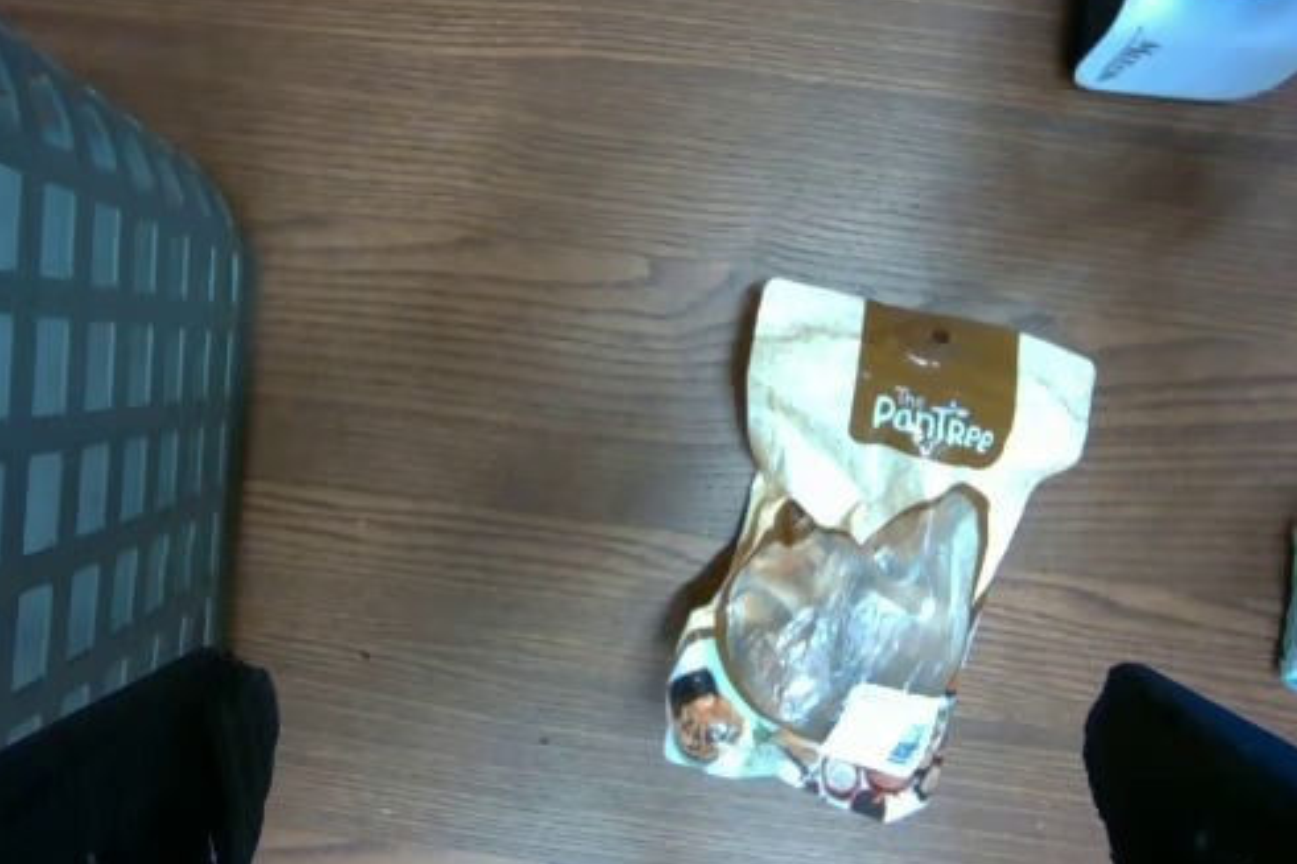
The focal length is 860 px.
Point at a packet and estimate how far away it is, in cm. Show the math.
Location: (915, 408)
Opposite edges: (821, 793), (935, 318)
Size in the image = sqrt((935 - 821)^2 + (793 - 318)^2) = 488 px
Actual size: about 21.1 cm
Distance from the camera = focal length * actual size / size in the image = 860 * 21.1 / 488 = 37.2 cm
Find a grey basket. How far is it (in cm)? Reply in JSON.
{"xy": [35, 265], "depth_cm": 22.2}
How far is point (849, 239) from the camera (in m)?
0.394
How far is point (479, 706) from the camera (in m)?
0.398
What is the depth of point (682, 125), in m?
0.392
